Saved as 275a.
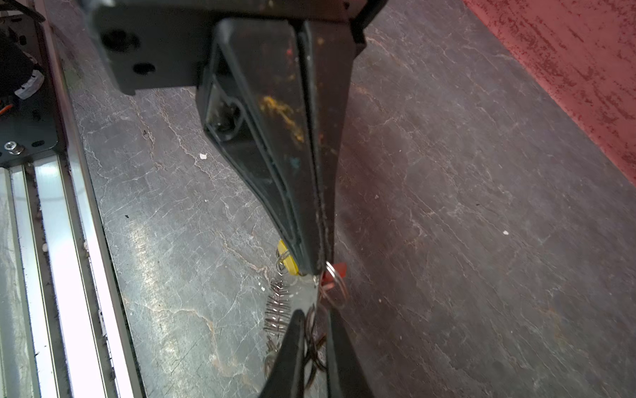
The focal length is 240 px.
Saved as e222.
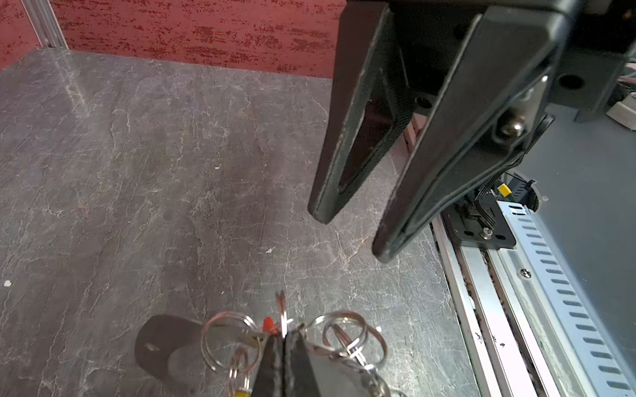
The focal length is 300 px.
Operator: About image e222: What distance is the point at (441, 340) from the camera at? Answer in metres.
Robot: 0.297 meters
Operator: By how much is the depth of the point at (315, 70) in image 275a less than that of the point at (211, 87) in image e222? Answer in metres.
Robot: 0.438 meters
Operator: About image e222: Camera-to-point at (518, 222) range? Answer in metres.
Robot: 0.405 meters
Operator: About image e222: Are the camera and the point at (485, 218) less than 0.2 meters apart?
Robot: no
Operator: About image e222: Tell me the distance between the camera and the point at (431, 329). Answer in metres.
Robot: 0.302 meters
